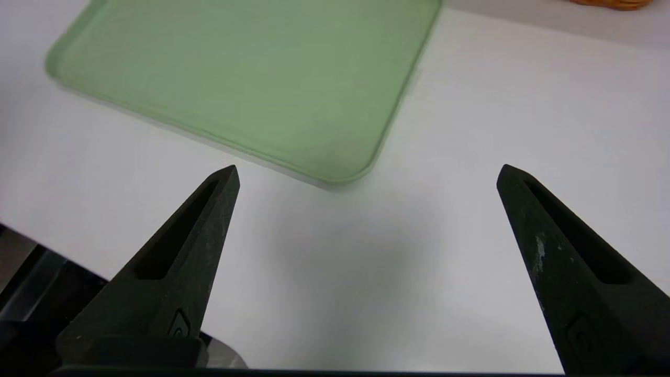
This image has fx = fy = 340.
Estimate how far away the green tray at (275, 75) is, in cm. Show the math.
Actual size ≈ 32.8 cm
Opposite edges: (80, 91), (402, 91)
Apparent size = 402 - 80 = 322 px
Depth = focal length · actual size / apparent size = 340 · 32.8 / 322 = 34.6 cm
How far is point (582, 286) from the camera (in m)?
0.073
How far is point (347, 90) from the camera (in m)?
0.315
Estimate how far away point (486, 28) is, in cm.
32.5
